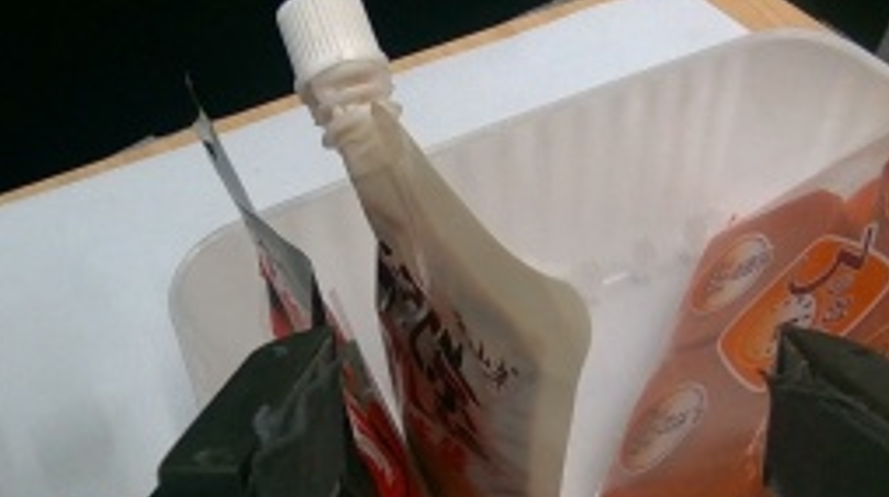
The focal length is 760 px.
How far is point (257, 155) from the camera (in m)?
0.38
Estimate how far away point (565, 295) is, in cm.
10.2
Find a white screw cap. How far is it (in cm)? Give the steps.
Pixel: (327, 29)
Endpoints: (289, 45), (365, 19)
Size in pixels = √((365 - 289)² + (45 - 19)²) = 80 px
Actual size ≈ 1.5 cm
Distance from the camera = focal length × actual size / size in pixels = 760 × 1.5 / 80 = 14.2 cm
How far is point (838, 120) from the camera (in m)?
0.27
